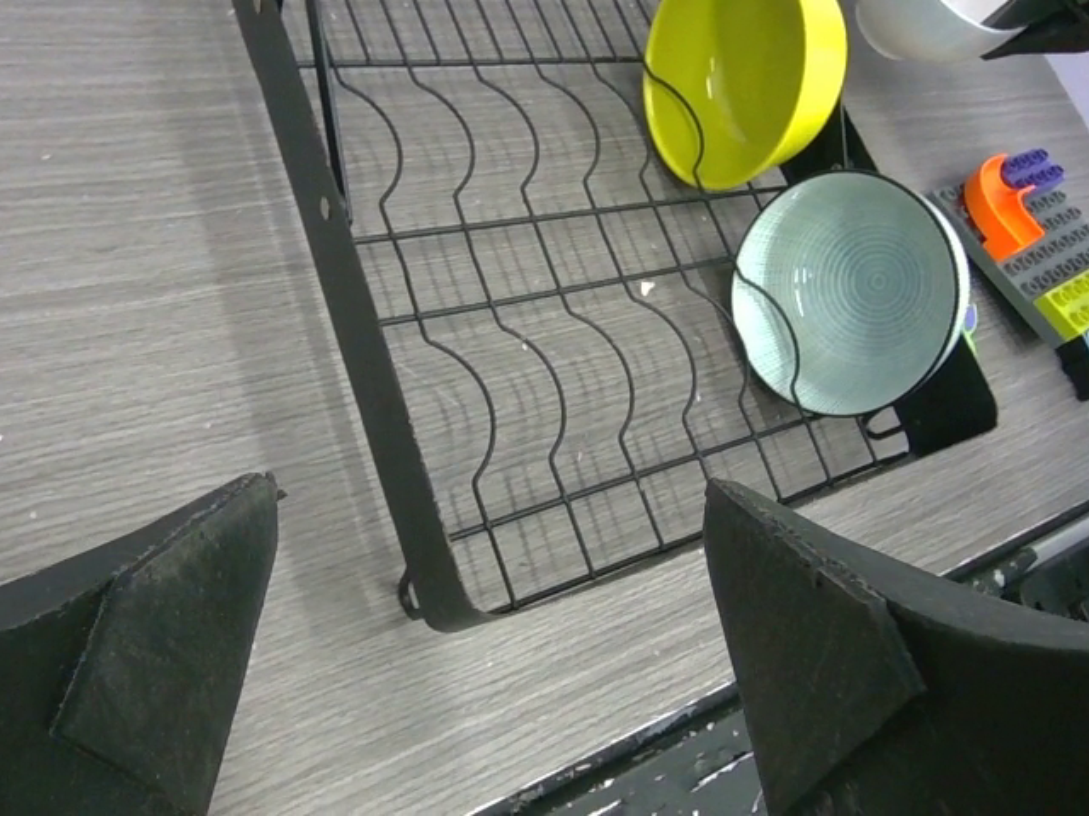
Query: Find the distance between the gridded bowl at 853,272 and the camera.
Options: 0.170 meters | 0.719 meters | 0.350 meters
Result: 0.350 meters
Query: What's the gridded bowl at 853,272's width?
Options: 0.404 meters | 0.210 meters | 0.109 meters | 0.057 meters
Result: 0.109 meters
